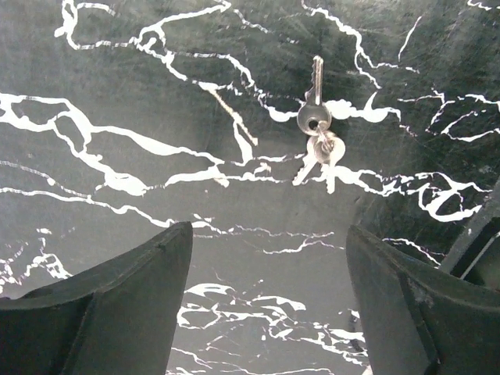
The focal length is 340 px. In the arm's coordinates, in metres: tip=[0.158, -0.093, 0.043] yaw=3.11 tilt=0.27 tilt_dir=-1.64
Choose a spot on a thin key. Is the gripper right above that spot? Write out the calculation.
Thin key: at (309, 159)
Spot straight below the gripper: (267, 192)
Gap right in the picture ≈ 0.020 m
Gap up in the picture ≈ 0.019 m
Picture right, in the arm's axes = (cos(yaw), sin(yaw)) = (cos(3.11), sin(3.11)) = (-1.000, 0.032)
Picture up, in the arm's axes = (-sin(yaw), cos(yaw)) = (-0.032, -1.000)
Move = gap right × picture right + gap up × picture up = 0.020 × (-1.000, 0.032) + 0.019 × (-0.032, -1.000) = (-0.021, -0.018) m
New position = tip + move = (0.158, -0.093) + (-0.021, -0.018) = (0.137, -0.111) m
Length of the move = √((-0.021)² + (-0.018)²) = 0.028 m
Lined up (within 0.02 m)? 0.028 ≥ 0.02, so no
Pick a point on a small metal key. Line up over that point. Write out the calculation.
Small metal key: at (314, 116)
Spot straight below the gripper: (267, 192)
Gap right in the picture ≈ 0.022 m
Gap up in the picture ≈ 0.042 m
Picture right, in the arm's axes = (cos(yaw), sin(yaw)) = (cos(3.11), sin(3.11)) = (-1.000, 0.032)
Picture up, in the arm's axes = (-sin(yaw), cos(yaw)) = (-0.032, -1.000)
Move = gap right × picture right + gap up × picture up = 0.022 × (-1.000, 0.032) + 0.042 × (-0.032, -1.000) = (-0.023, -0.041) m
New position = tip + move = (0.158, -0.093) + (-0.023, -0.041) = (0.135, -0.134) m
Length of the move = √((-0.023)² + (-0.041)²) = 0.047 m
Lined up to begin with (within 0.02 m)? 0.047 ≥ 0.02, so no
